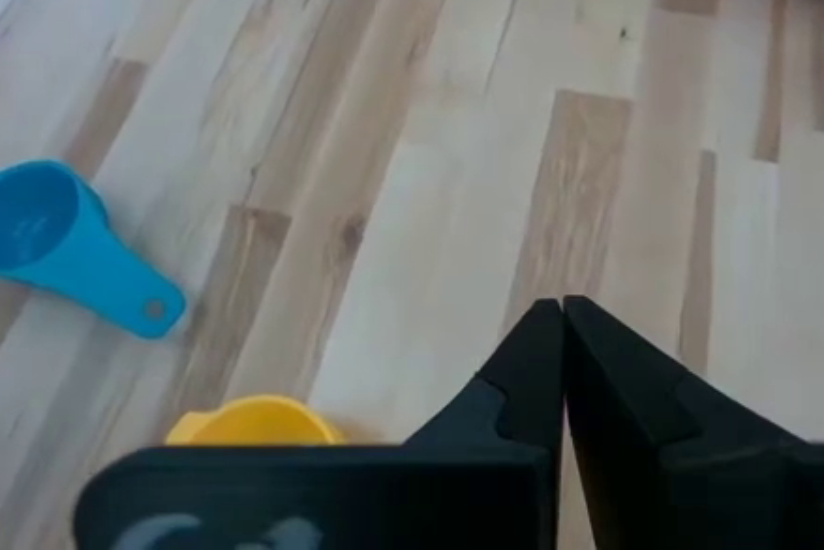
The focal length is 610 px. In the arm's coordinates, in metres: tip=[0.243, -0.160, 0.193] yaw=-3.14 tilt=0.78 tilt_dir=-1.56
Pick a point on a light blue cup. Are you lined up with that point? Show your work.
Light blue cup: at (36, 239)
Where the gripper would land if lowered straight down: (529, 435)
Gap right in the image: about -0.282 m
Gap up in the image: about 0.106 m
Image right, in the arm's axes = (cos(yaw), sin(yaw)) = (cos(-3.14), sin(-3.14)) = (-1.000, -0.002)
Image up, in the arm's axes = (-sin(yaw), cos(yaw)) = (0.002, -1.000)
Move = gap right * image right + gap up * image up = -0.282 * (-1.000, -0.002) + 0.106 * (0.002, -1.000) = (0.282, -0.105) m
Goal = tip + move = (0.243, -0.160) + (0.282, -0.105) = (0.525, -0.265) m
Length of the move = sqrt(0.282^2 + (-0.105)^2) = 0.301 m
Lined up (within 0.02 m)? 0.301 >= 0.02, so no
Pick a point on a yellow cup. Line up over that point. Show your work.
Yellow cup: at (261, 419)
Where the gripper would land if lowered straight down: (529, 435)
Gap right in the image: about -0.123 m
Gap up in the image: about 0.004 m
Image right, in the arm's axes = (cos(yaw), sin(yaw)) = (cos(-3.14), sin(-3.14)) = (-1.000, -0.002)
Image up, in the arm's axes = (-sin(yaw), cos(yaw)) = (0.002, -1.000)
Move = gap right * image right + gap up * image up = -0.123 * (-1.000, -0.002) + 0.004 * (0.002, -1.000) = (0.123, -0.004) m
Goal = tip + move = (0.243, -0.160) + (0.123, -0.004) = (0.366, -0.164) m
Length of the move = sqrt(0.123^2 + (-0.004)^2) = 0.123 m
Lined up to begin with (within 0.02 m)? 0.123 >= 0.02, so no
